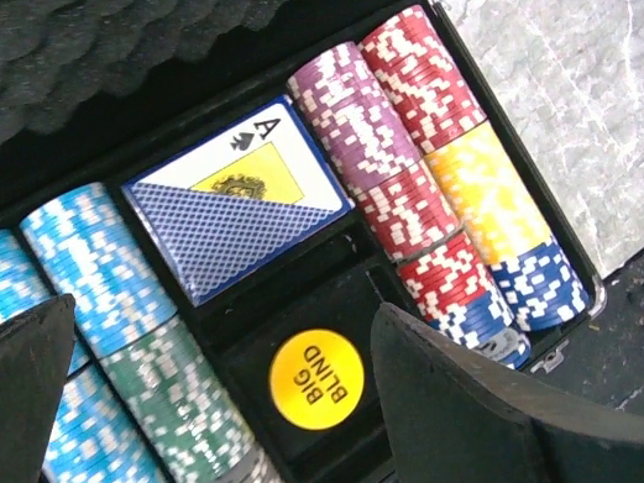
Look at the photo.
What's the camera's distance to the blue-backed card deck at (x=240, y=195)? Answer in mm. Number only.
248
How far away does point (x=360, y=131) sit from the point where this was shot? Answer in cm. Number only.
25.9
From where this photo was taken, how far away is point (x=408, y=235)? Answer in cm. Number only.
26.5
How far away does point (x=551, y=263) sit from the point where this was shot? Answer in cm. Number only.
28.6
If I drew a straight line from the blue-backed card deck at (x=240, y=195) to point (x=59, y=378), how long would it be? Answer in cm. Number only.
13.5
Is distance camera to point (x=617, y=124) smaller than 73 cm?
yes
